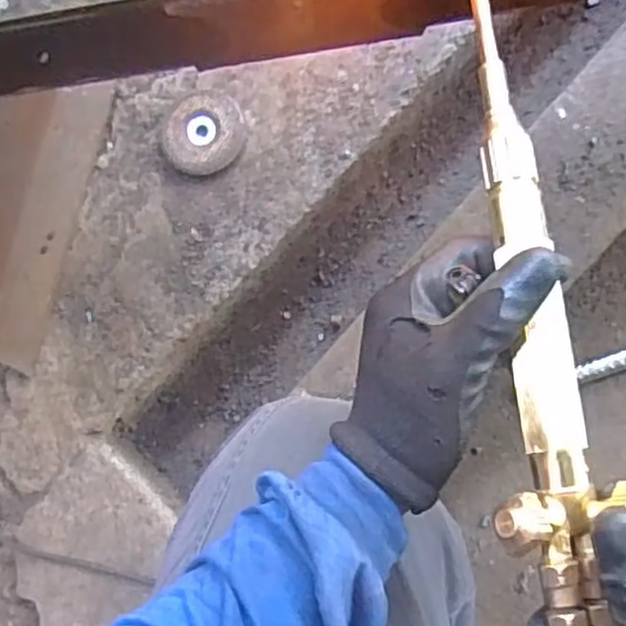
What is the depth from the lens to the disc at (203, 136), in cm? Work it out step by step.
Edges: (159, 136), (247, 136)
Actual size across the view: about 9.2 cm
Size in pixels = 247 - 159 = 88 px
Focal length: about 700 px
Depth = focal length * actual size / size in pixels = 700 * 9.2 / 88 = 73.2 cm
